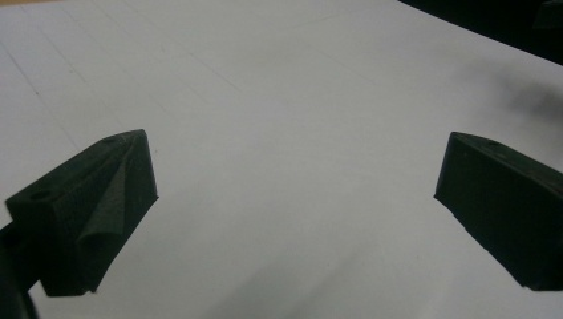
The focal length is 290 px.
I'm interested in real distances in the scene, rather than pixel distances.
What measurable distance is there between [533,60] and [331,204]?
1.396 feet

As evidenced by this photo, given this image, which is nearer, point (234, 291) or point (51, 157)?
point (234, 291)

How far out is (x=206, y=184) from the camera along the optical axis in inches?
6.74

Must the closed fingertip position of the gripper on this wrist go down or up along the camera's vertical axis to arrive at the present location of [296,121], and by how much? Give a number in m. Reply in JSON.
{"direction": "up", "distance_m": 0.025}

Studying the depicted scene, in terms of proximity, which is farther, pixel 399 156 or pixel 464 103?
pixel 464 103

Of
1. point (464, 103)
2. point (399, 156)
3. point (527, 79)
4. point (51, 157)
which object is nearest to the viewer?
point (51, 157)

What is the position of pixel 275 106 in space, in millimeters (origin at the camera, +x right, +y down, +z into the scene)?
(-5, -43, 234)

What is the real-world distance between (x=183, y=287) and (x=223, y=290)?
1.8 centimetres

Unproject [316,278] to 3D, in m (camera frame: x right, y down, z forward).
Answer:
(0.017, 0.059, 0.143)

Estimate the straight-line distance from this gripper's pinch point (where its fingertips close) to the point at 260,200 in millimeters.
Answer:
70

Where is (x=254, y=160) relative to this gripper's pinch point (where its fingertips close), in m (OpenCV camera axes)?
(-0.023, 0.005, 0.083)

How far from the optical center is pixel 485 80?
331 millimetres

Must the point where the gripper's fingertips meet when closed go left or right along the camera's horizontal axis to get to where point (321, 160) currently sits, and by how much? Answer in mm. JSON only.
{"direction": "right", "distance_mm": 23}

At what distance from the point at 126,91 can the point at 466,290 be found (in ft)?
0.842

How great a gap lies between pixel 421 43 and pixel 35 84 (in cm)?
41.5

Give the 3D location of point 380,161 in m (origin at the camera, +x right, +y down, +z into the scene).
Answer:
(0.071, 0.001, 0.208)

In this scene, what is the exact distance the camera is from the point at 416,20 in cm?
43.9

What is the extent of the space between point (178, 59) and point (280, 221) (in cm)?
18.4

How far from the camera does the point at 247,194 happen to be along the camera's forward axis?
0.560 ft

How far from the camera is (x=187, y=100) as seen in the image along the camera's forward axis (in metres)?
0.222

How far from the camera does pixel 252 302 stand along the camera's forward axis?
5.14 inches

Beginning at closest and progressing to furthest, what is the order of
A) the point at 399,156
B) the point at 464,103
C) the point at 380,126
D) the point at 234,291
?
the point at 234,291 < the point at 399,156 < the point at 380,126 < the point at 464,103

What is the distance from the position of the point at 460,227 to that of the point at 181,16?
33.3cm

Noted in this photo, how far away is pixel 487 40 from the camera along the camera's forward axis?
0.431m

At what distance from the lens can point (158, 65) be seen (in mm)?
249

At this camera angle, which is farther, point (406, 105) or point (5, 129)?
point (406, 105)

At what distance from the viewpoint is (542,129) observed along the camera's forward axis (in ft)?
0.900
